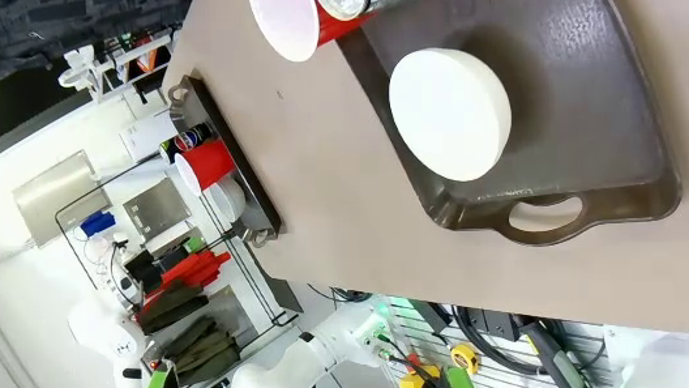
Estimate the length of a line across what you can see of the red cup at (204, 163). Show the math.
Physical size ≈ 8.1 cm
Edges: (197, 147), (213, 183)
Size in the image = √((213 − 197)² + (183 − 147)²) = 39 px
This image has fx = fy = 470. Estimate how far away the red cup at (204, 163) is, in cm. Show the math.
Depth = focal length × physical size ÷ size in the image = 470 × 8.1 ÷ 39 = 97.6 cm
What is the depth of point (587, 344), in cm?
60.3
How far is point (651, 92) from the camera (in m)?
0.23
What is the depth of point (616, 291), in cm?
35.5
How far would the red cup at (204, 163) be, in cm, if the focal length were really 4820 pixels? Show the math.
Depth = focal length × physical size ÷ size in the image = 4820 × 8.1 ÷ 39 = 1001.1 cm
